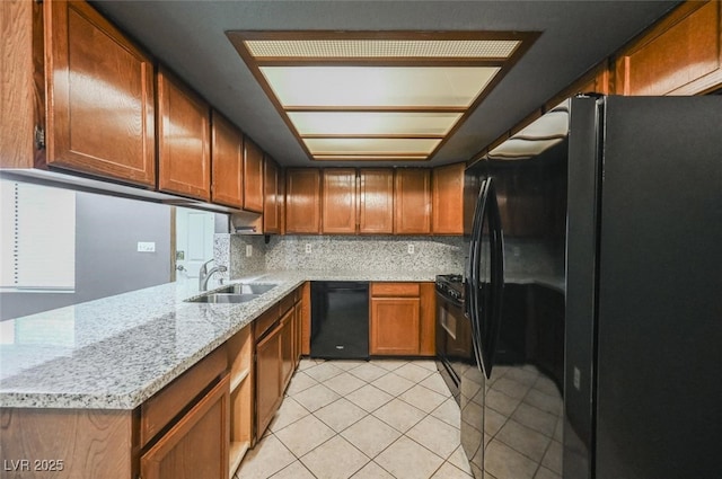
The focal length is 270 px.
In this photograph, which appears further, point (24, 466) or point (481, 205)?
point (481, 205)

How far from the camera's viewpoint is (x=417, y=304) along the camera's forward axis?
116 inches

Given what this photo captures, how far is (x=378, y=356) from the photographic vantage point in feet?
9.72

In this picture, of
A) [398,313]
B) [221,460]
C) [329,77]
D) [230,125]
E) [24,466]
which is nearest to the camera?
[24,466]

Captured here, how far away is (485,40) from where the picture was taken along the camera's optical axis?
3.83 ft

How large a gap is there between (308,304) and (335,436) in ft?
4.34

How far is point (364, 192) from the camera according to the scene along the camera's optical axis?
3.29 metres

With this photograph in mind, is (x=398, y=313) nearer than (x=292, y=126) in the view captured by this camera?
No

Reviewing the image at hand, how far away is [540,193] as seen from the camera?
2.92ft

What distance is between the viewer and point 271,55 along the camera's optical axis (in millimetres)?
1296

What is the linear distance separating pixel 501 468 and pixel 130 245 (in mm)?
3784

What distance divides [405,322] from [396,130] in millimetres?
1931

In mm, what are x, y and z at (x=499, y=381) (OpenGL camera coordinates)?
(574, -591, -1137)

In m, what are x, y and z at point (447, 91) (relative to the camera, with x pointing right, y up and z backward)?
(0.51, 0.87, -1.61)

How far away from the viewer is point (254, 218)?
268 cm

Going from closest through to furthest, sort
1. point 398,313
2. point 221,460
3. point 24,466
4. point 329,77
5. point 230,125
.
point 24,466 < point 221,460 < point 329,77 < point 230,125 < point 398,313

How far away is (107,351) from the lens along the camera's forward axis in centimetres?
99

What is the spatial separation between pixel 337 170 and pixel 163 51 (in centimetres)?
214

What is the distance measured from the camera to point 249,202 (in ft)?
7.70

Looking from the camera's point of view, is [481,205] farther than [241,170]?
No

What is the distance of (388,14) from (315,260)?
2.87 meters

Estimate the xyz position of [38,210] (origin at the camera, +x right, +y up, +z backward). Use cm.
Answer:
(-347, 32, -295)

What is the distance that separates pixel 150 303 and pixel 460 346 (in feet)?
6.82
